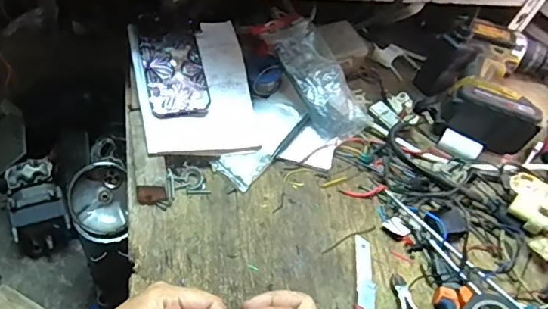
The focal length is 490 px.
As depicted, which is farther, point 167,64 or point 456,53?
point 456,53

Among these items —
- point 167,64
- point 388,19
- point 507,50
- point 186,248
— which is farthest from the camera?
point 388,19

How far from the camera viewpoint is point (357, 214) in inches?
25.75

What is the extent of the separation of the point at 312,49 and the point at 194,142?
227mm

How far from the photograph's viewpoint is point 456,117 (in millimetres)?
729

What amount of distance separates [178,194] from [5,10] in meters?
0.548

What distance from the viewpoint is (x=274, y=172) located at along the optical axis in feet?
2.197

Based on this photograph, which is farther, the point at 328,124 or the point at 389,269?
the point at 328,124

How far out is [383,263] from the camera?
2.028ft

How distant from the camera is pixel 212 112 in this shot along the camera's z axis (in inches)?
26.40

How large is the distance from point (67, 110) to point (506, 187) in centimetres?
74.1

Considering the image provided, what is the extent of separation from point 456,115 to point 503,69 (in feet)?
0.444

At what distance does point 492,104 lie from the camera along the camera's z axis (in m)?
0.716

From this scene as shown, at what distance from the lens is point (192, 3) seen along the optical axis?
3.302ft

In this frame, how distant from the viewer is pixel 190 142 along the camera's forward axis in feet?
2.090

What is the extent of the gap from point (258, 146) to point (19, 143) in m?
0.521

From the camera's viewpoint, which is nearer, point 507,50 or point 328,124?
point 328,124

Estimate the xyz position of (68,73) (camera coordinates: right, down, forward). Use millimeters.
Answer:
(-392, -156, 892)

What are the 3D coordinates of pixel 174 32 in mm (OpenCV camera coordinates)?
(-142, -171, 687)

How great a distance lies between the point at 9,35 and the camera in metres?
0.829

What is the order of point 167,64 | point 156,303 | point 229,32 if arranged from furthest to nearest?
point 229,32 → point 167,64 → point 156,303

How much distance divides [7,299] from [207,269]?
1.070 ft

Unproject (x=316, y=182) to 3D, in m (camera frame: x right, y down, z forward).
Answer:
(0.054, 0.039, 0.672)
